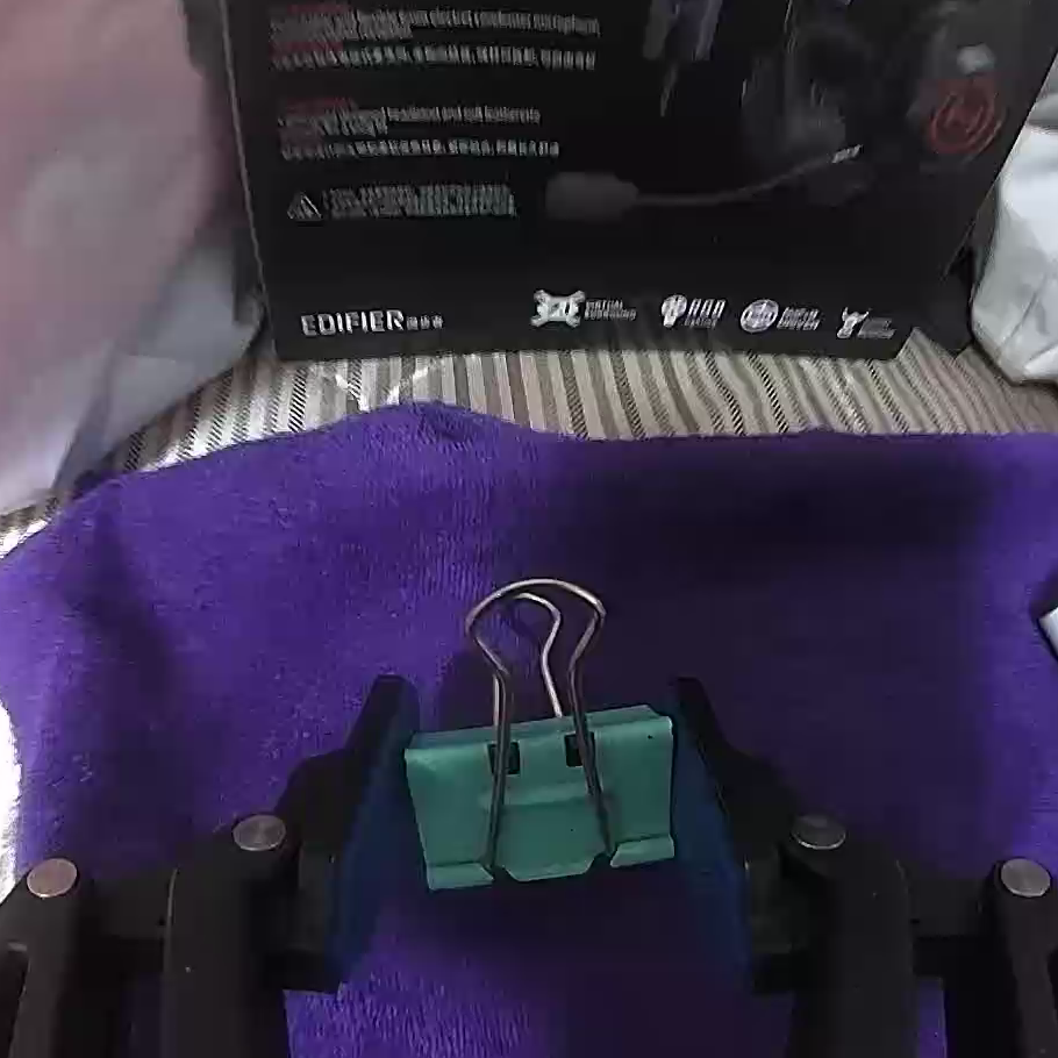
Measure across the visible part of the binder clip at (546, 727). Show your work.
True size ~ 3.9 cm
Endpoints: (409, 744), (660, 714)
Size in pixels = sqrt((660 - 409)**2 + (744 - 714)**2) = 253 px
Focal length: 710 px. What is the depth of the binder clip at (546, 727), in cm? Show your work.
Distance = focal length * true size / size in pixels = 710 * 3.9 / 253 = 10.9 cm
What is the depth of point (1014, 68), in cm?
13.0
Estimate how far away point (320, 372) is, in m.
0.196
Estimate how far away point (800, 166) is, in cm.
16.0
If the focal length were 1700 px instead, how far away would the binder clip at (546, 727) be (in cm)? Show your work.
Distance = focal length * true size / size in pixels = 1700 * 3.9 / 253 = 26.2 cm
